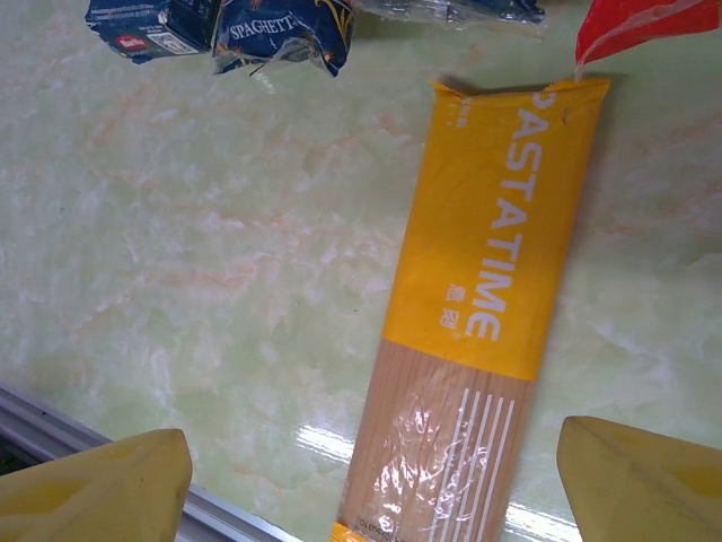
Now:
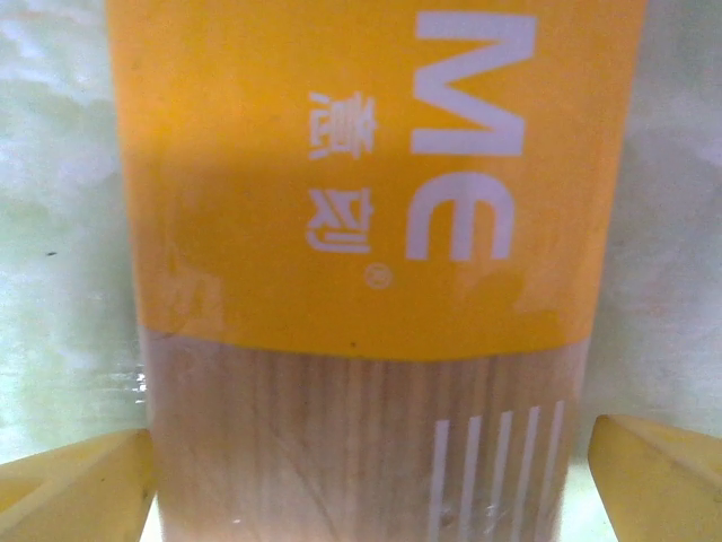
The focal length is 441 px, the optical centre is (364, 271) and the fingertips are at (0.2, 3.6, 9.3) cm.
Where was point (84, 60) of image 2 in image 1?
[388, 254]
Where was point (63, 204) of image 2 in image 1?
[365, 295]
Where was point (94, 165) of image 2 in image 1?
[379, 285]
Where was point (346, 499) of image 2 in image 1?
[431, 409]
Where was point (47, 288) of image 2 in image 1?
[350, 321]
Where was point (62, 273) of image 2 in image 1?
[356, 317]
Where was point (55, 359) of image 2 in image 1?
[343, 347]
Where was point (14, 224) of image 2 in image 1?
[347, 298]
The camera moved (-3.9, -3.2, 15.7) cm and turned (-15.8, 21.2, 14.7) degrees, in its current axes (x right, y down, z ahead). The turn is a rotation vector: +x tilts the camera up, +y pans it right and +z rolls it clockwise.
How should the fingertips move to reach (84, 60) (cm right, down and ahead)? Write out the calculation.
Match in image 1: (388, 254)
Lens distortion: small
With the camera's turn undone = (388, 254) rotated by (15.8, -21.2, -14.7) degrees = (195, 140)
Disparity in x = 195 - 84 = 111 px
Pixels from centre = 195 - 364 = -169 px
Depth = (focal length * move right - pixels from centre * move ahead) / disparity = (441 * (-3.9) - (-169) * 15.7) / 111 = (-1719.9 - (-2653.3)) / 111 = 933.4 / 111 = 8.4 cm
Right of the camera = (x - centre x) * depth / focal length = (84 - 364) * 8.4 / 441 = -5.3 cm
Down from the camera = (y - centre y) * depth / focal length = (60 - 271) * 8.4 / 441 = -4.0 cm
Offset = (right, down, depth) - fingertips = (-5.3, -4.0, 8.4) - (0.2, 3.6, 9.3) = (-5.5, -7.6, -0.9) cm
If I closed now, would that point be between the fingertips? no
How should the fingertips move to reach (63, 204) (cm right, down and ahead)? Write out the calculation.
Match in image 1: (365, 295)
Lens distortion: small
With the camera's turn undone = (365, 295) rotated by (15.8, -21.2, -14.7) degrees = (183, 190)
Disparity in x = 183 - 63 = 120 px
Pixels from centre = 183 - 364 = -181 px
Depth = (focal length * move right - pixels from centre * move ahead) / disparity = (441 * (-3.9) - (-181) * 15.7) / 120 = (-1719.9 - (-2841.7)) / 120 = 1121.8 / 120 = 9.3 cm
Right of the camera = (x - centre x) * depth / focal length = (63 - 364) * 9.3 / 441 = -6.3 cm
Down from the camera = (y - centre y) * depth / focal length = (204 - 271) * 9.3 / 441 = -1.4 cm
Offset = (right, down, depth) - fingertips = (-6.3, -1.4, 9.3) - (0.2, 3.6, 9.3) = (-6.5, -5.0, 0.0) cm
If I closed now, would that point be between the fingertips? no
